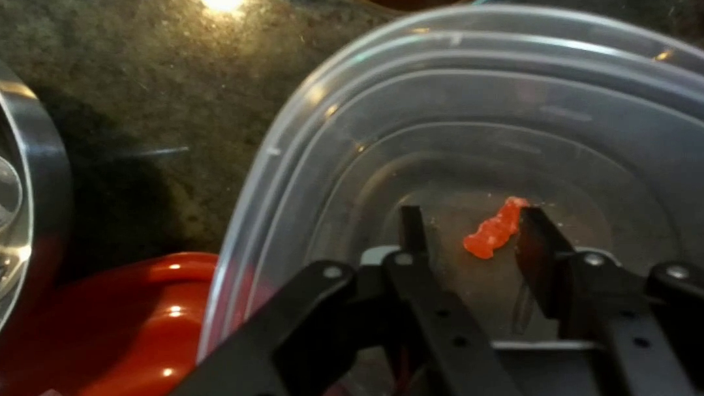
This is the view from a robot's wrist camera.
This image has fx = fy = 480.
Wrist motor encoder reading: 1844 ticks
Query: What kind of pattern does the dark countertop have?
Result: Mottled and speckled
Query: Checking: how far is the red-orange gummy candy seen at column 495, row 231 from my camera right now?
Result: 183 mm
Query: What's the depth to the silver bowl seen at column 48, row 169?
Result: 143 mm
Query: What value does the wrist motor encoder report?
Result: 1844 ticks
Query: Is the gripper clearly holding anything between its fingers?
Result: No, its fingers are open and not clearly gripping anything.
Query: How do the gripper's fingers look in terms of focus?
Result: The gripper's fingers look blurry and out of focus.
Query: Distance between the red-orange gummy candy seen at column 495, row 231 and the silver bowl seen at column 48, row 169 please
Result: 149 mm
